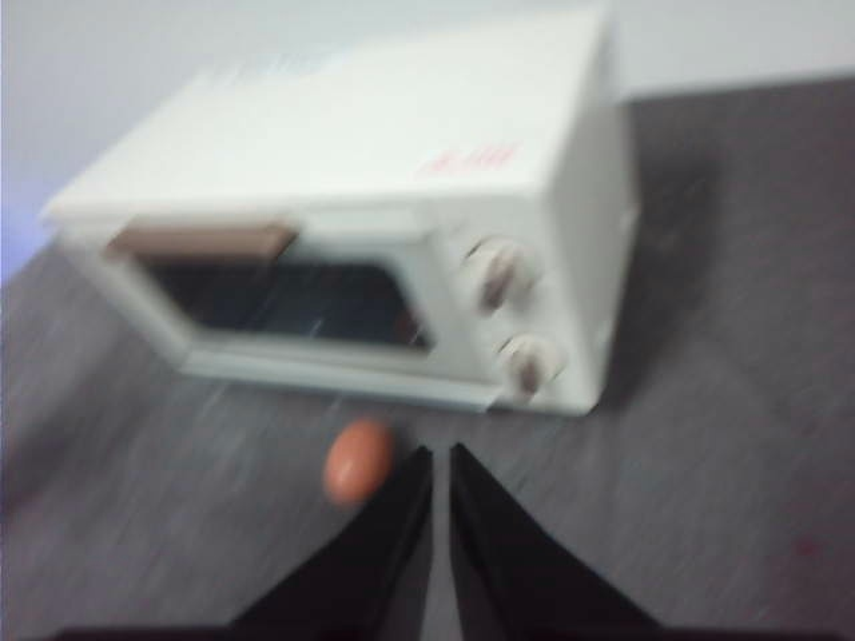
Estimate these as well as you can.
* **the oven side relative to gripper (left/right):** left
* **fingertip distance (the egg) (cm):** 28.4
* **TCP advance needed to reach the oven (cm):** 21.0
